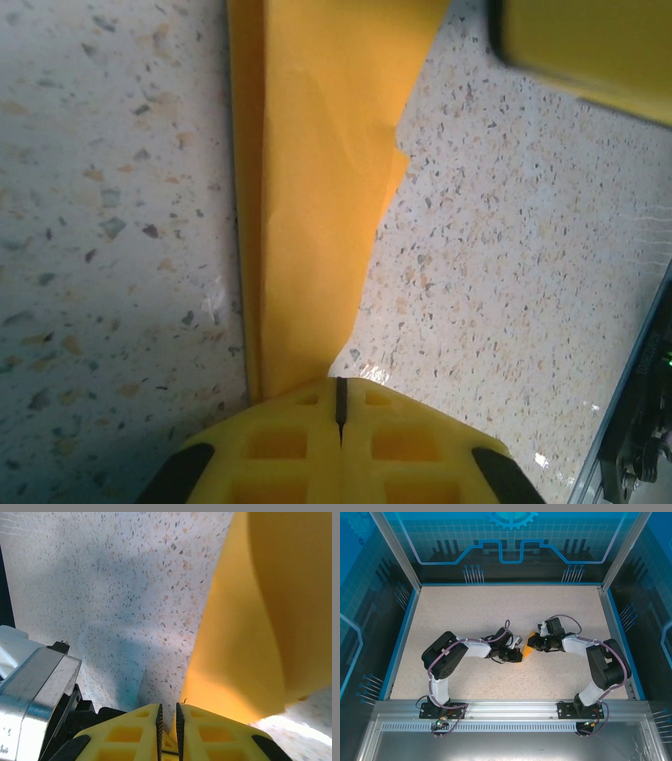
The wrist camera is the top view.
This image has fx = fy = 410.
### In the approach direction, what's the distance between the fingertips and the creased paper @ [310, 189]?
0.4 in or so.

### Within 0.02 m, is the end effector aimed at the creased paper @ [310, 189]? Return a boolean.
False

